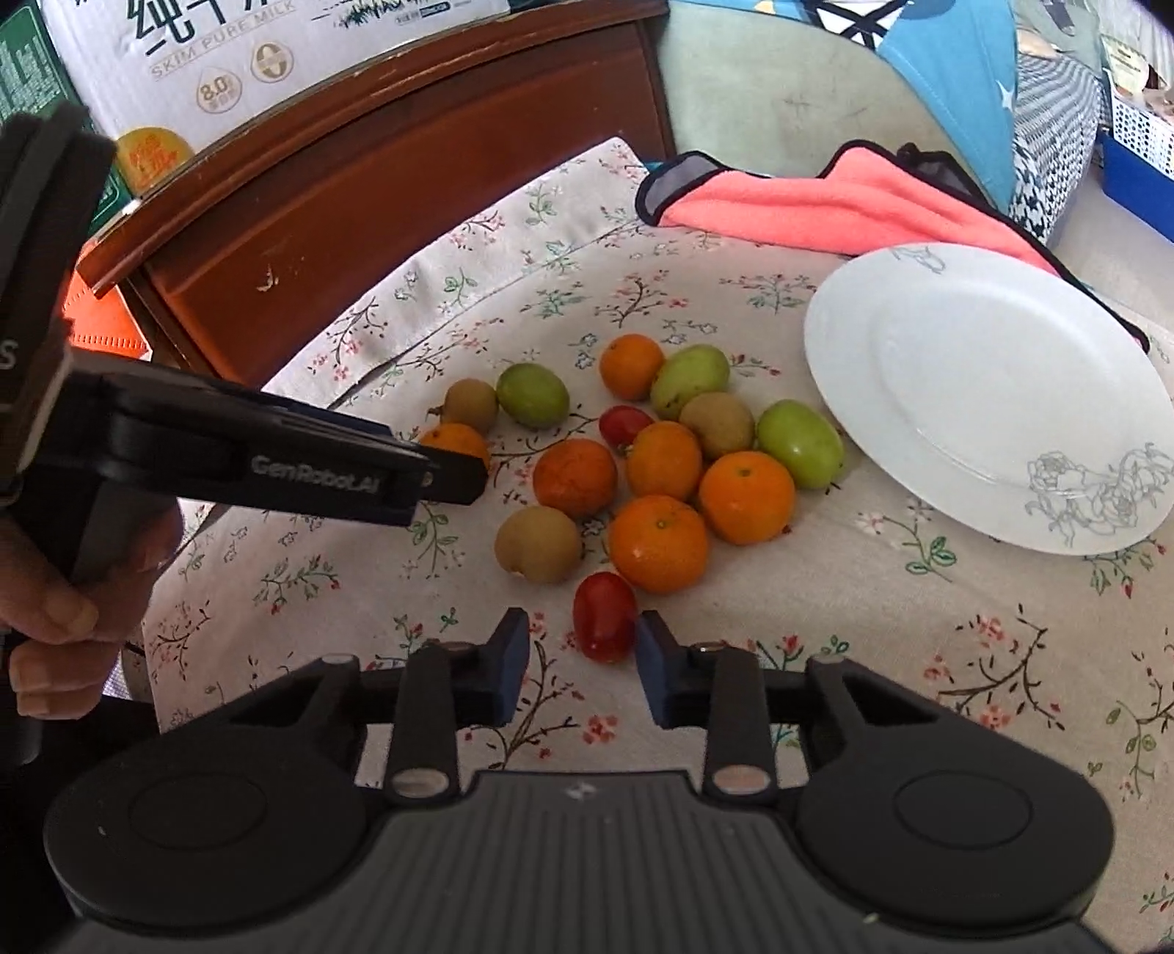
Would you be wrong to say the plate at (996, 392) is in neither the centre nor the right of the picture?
Yes.
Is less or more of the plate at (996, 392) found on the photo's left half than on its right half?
Less.
